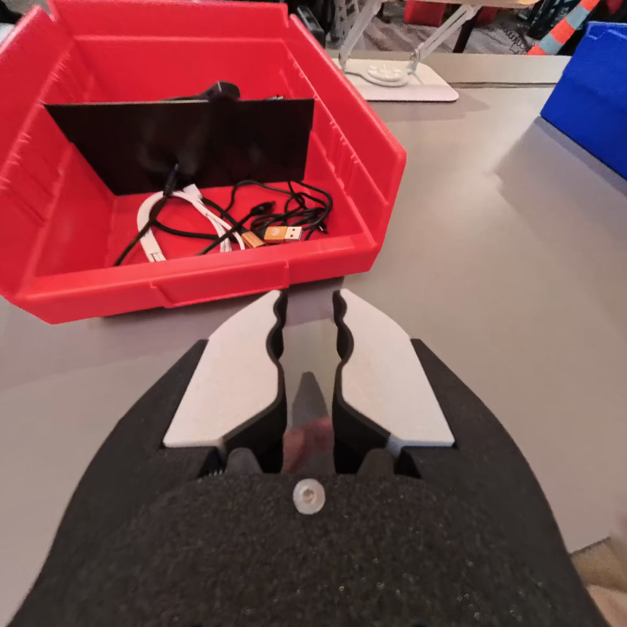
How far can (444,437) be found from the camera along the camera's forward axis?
0.063 meters

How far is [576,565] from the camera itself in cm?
13.8

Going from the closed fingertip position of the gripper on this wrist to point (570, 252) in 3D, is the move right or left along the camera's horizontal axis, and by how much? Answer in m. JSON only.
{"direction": "right", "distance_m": 0.259}

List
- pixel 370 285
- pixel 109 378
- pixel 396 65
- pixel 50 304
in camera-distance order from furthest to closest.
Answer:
1. pixel 396 65
2. pixel 370 285
3. pixel 109 378
4. pixel 50 304

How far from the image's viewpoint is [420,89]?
0.440m

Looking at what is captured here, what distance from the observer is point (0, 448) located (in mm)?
142

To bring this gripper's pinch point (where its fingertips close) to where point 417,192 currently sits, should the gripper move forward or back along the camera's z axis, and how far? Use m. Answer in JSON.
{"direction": "forward", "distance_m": 0.152}

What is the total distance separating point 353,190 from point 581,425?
8.69 inches

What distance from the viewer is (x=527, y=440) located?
166 mm

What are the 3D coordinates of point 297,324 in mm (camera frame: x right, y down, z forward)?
(-12, 8, 197)

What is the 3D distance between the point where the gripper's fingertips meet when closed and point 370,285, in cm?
9.3

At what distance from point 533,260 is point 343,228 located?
194mm

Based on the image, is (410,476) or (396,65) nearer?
(410,476)

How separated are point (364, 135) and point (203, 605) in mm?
207

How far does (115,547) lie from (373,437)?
53mm

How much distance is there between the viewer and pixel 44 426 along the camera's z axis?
0.149 meters

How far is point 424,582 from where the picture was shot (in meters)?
0.040

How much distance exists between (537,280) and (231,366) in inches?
11.11

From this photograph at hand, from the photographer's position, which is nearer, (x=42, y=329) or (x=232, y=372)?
(x=232, y=372)

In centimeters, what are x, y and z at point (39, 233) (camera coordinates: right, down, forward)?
(-15.8, -4.6, 15.2)

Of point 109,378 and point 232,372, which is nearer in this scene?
point 232,372

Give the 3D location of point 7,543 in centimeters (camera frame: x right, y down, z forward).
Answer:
(-14.4, 10.8, 12.4)

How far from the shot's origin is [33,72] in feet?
0.602

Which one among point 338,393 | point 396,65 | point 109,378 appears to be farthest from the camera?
point 396,65

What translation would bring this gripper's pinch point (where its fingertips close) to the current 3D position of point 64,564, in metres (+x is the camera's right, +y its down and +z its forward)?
(-0.040, 0.052, -0.099)

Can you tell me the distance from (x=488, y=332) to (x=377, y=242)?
0.389ft

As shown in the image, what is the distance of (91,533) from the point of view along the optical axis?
0.156 ft
